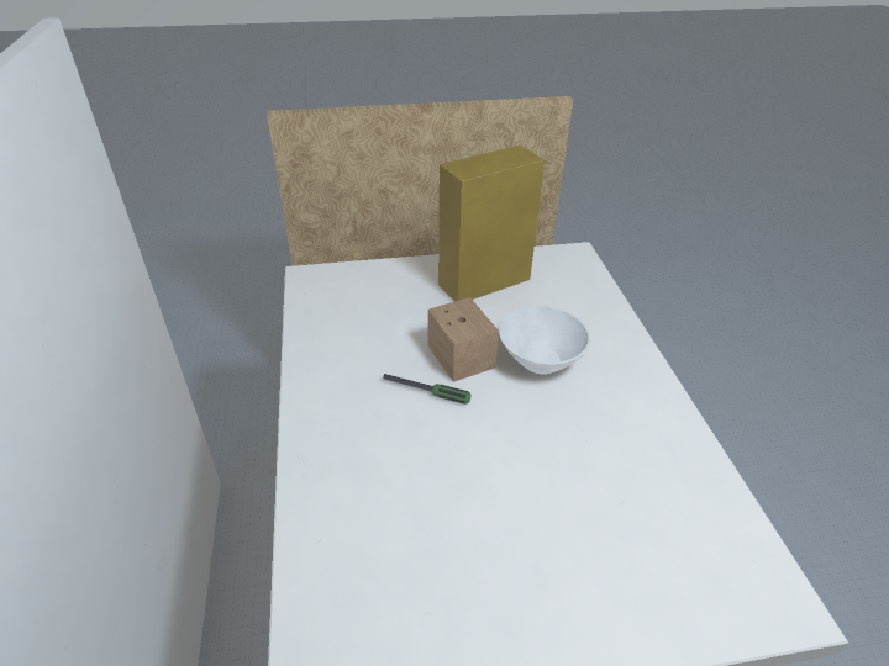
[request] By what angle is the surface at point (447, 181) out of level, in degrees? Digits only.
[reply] 90
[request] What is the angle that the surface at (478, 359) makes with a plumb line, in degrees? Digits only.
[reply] 0
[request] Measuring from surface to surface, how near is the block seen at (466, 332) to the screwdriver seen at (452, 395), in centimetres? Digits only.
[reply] 2.3
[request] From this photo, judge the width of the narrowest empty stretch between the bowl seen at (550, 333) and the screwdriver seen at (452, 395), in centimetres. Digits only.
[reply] 8.1
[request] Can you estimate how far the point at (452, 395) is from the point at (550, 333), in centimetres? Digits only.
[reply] 19.8
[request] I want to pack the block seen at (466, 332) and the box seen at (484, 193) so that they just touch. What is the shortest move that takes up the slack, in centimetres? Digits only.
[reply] 7.6
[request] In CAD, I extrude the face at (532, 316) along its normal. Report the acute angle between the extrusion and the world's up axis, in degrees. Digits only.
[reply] 61
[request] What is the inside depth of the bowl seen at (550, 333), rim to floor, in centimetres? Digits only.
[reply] 5.1
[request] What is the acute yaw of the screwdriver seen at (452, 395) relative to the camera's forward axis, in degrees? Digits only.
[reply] 71
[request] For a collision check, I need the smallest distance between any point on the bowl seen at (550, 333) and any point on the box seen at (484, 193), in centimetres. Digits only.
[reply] 11.6
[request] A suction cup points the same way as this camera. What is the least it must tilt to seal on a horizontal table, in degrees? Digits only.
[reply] 50
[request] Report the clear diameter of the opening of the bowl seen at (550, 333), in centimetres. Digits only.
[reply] 12.5
